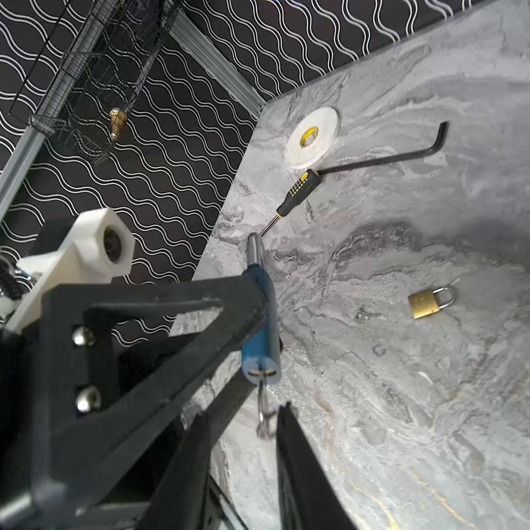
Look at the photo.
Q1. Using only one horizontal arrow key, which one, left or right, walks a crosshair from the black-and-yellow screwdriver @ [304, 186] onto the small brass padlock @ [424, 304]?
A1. right

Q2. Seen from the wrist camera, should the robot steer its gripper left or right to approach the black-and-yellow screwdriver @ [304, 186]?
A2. right

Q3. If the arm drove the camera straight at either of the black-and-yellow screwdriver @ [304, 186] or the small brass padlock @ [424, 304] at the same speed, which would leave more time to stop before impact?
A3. the black-and-yellow screwdriver

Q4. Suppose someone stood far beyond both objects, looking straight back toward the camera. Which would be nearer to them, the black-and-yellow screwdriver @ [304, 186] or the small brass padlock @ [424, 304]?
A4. the black-and-yellow screwdriver

